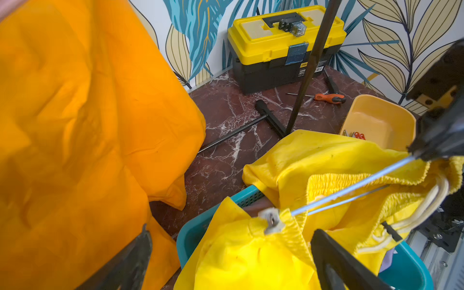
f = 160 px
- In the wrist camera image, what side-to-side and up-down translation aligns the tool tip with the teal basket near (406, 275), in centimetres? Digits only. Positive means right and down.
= 29.2, 21.6
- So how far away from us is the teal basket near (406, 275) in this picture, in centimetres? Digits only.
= 26.9
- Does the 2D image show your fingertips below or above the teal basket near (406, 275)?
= above
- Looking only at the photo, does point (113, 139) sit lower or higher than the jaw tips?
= higher
